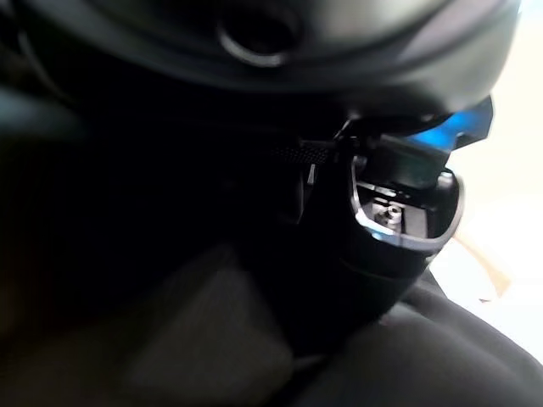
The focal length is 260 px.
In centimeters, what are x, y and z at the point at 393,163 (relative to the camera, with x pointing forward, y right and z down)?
(5.6, 2.4, -1.1)

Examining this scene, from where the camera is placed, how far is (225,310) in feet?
0.211

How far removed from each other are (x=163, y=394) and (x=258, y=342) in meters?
0.022

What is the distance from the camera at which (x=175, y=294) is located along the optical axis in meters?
0.066

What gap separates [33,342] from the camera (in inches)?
2.16

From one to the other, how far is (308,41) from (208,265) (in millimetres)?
57

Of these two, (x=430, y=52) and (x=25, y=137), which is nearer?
(x=430, y=52)

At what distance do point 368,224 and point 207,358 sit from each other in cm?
4.6

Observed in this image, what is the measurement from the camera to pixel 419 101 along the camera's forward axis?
47 millimetres

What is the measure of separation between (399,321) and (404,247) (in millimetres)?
32

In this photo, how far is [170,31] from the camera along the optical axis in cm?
3.9

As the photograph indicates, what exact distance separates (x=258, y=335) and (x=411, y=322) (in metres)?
0.042

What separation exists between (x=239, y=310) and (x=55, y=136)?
0.062 m

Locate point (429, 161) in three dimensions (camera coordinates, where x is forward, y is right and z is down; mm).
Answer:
(54, 31, -11)

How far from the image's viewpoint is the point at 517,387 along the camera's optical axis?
0.060 meters

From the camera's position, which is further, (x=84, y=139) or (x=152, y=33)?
(x=84, y=139)

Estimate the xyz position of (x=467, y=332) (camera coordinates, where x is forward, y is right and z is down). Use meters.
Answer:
(0.071, 0.050, 0.033)

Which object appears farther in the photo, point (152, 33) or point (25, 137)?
point (25, 137)

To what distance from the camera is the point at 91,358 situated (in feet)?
0.182

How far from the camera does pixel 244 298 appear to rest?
67mm

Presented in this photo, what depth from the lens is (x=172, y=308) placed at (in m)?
0.064
